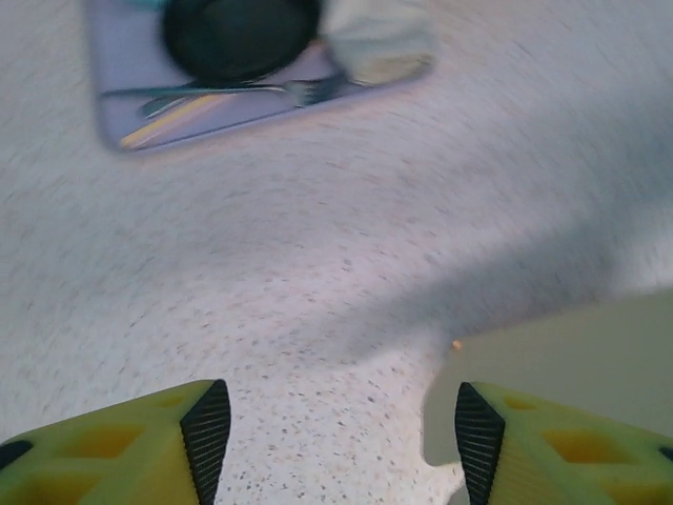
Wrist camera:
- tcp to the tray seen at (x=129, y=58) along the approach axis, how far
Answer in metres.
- 0.349 metres from the fingertips.
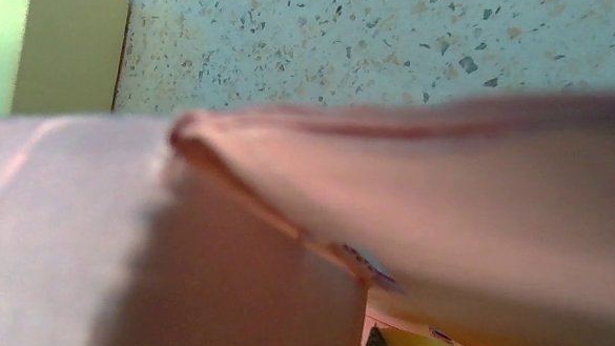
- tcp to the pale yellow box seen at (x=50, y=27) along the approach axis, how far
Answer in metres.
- 0.106 metres from the fingertips.
